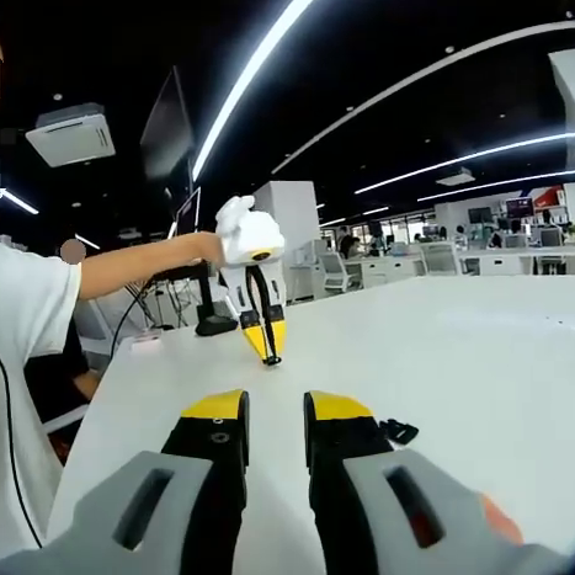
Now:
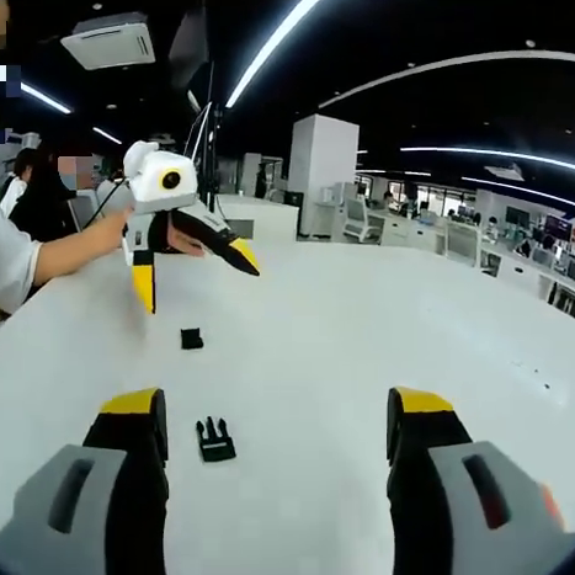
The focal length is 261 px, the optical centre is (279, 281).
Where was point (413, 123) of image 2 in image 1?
[361, 164]
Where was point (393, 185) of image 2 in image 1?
[356, 229]
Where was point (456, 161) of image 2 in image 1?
[408, 186]
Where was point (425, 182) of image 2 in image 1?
[385, 217]
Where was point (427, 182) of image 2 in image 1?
[387, 216]
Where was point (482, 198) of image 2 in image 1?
[441, 212]
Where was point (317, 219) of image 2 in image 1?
[296, 283]
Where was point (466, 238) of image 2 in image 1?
[441, 254]
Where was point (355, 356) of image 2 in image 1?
[425, 355]
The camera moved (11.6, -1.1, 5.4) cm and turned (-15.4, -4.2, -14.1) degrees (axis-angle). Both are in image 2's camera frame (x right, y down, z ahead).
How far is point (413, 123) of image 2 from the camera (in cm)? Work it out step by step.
In image 1: (361, 164)
Lens distortion: too large to triangulate
Depth by eye ~ 365.4 cm
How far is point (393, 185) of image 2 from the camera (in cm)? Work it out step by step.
In image 1: (356, 229)
Lens distortion: too large to triangulate
Depth by eye ~ 496.4 cm
